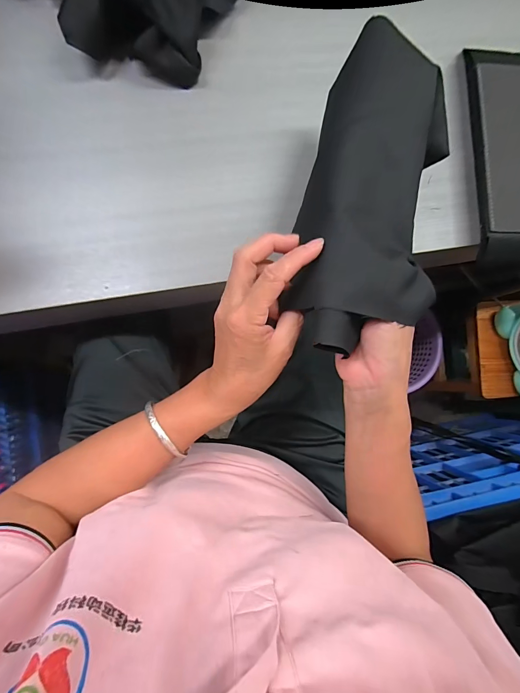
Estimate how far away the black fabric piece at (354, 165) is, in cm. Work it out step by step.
Endpoints: (390, 21), (332, 351)
Physical span ≈ 30.5 cm
Apparent span = sqrt((390 - 332)^2 + (351 - 21)^2) = 335 px
Focal length ≈ 350 px
Depth = focal length * physical span / apparent span = 350 * 30.5 / 335 = 31.9 cm
